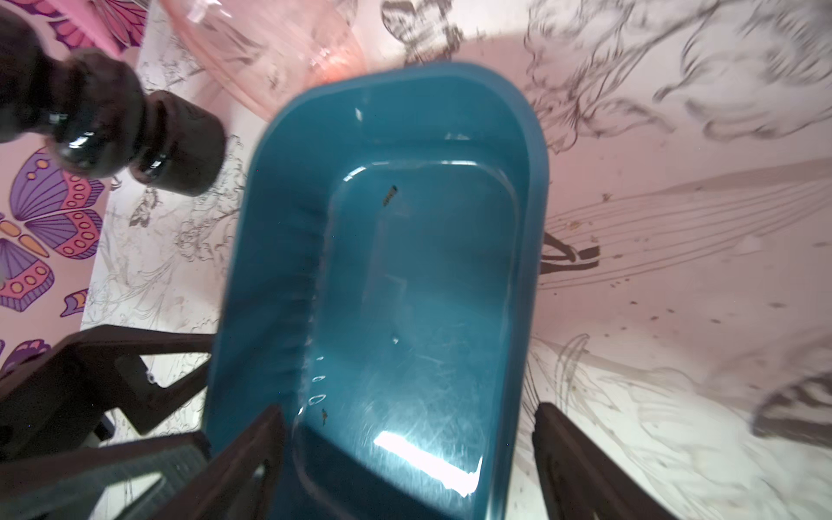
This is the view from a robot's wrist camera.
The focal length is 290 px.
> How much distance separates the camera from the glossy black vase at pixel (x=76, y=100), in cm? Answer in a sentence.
In this image, the depth of the glossy black vase is roughly 22.4 cm.
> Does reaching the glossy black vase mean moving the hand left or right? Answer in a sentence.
From the hand's current position, the glossy black vase is to the left.
